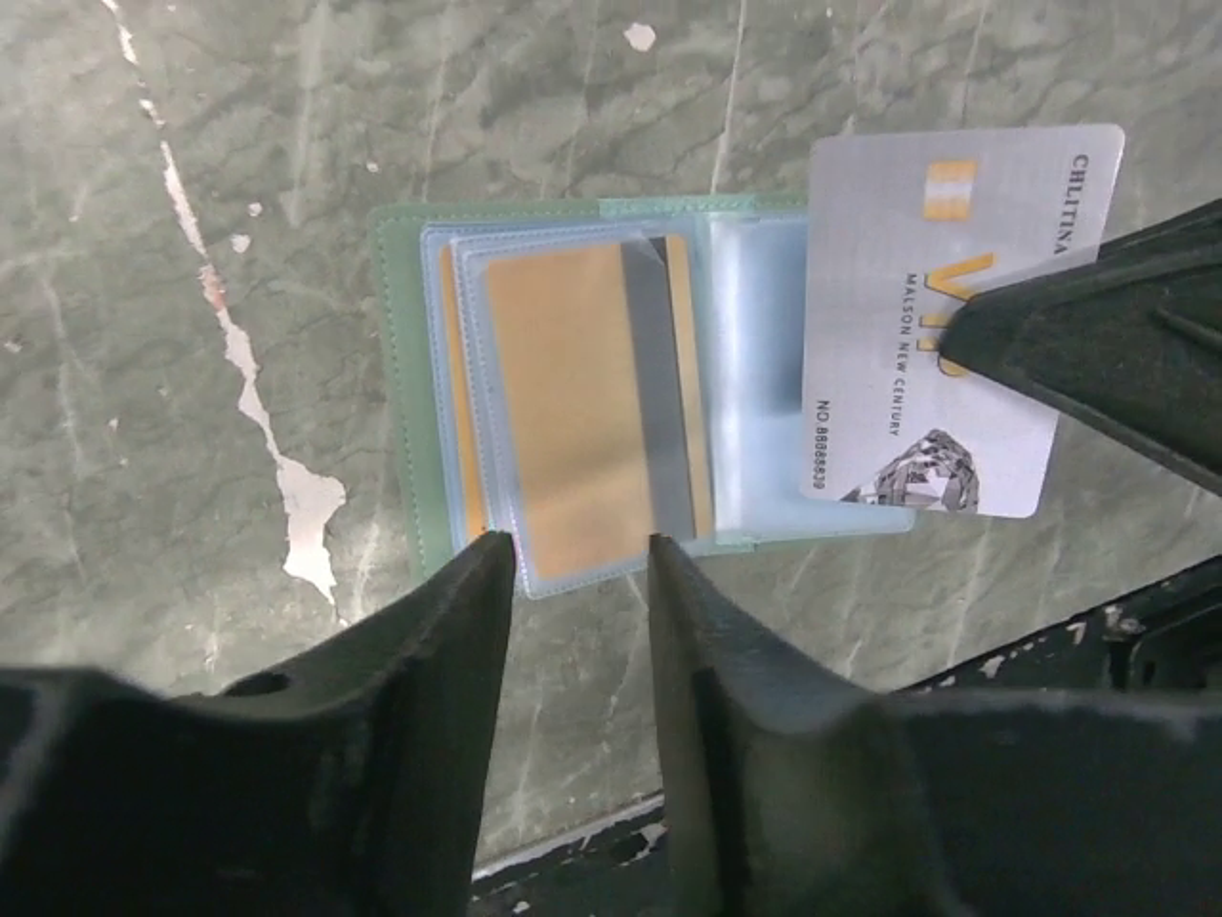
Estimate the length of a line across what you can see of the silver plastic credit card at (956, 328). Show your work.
True size ≈ 8.2 cm
Opposite edges: (946, 509), (968, 130)
Apparent size = √((968 − 946)² + (509 − 130)²) = 380 px
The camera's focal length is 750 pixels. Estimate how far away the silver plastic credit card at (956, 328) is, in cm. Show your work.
Distance from the camera = focal length × true size ÷ apparent size = 750 × 8.2 ÷ 380 = 16.2 cm
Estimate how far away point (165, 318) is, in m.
0.17
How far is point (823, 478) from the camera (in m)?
0.18
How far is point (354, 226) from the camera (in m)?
0.18
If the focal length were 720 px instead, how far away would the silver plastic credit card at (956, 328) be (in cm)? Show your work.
Distance from the camera = focal length × true size ÷ apparent size = 720 × 8.2 ÷ 380 = 15.5 cm
